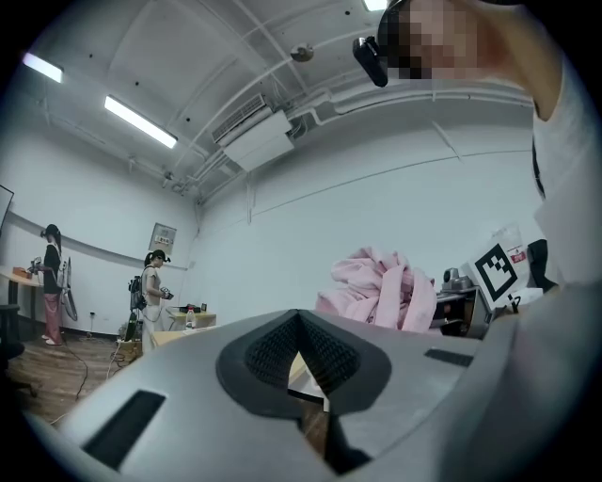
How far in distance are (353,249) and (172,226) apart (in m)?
3.411

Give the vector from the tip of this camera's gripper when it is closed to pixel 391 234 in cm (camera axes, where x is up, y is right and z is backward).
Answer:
(10.8, 80.1, -101.9)

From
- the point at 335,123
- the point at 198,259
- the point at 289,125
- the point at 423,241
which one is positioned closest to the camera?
the point at 423,241

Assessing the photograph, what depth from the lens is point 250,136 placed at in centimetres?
153.7

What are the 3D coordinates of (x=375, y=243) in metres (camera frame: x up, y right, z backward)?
(-0.020, 0.672, -1.175)

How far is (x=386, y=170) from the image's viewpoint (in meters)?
1.298

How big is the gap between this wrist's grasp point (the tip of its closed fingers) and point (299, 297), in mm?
1342

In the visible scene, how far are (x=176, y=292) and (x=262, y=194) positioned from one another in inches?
102.80

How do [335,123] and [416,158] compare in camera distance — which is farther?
[335,123]

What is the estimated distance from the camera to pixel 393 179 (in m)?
1.237

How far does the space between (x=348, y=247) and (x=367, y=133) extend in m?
1.604

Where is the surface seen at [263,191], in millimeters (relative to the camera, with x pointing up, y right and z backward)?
(766, -558, -2095)

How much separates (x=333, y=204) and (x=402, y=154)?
39.52 inches

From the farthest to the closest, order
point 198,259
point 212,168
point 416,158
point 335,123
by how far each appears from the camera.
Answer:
1. point 198,259
2. point 212,168
3. point 335,123
4. point 416,158

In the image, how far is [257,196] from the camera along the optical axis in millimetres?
2141

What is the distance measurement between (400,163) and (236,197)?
2547 millimetres

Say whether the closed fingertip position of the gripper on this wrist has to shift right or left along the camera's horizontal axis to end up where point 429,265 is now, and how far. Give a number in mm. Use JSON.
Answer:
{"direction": "right", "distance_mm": 1047}

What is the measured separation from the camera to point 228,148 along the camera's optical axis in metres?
1.637

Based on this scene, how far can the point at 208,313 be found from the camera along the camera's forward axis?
1876 mm

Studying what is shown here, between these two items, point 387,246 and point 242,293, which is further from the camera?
point 242,293

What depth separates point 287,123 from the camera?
1.409 metres

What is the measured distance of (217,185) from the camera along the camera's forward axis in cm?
279.5

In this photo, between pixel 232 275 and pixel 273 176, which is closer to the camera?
pixel 232 275

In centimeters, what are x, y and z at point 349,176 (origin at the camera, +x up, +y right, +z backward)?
(73.4, 56.1, -148.6)

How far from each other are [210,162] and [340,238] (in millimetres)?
2521

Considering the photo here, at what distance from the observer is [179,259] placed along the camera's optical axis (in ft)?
7.990

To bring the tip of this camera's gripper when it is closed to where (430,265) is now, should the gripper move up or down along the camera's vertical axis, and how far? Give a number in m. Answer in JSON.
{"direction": "down", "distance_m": 0.142}
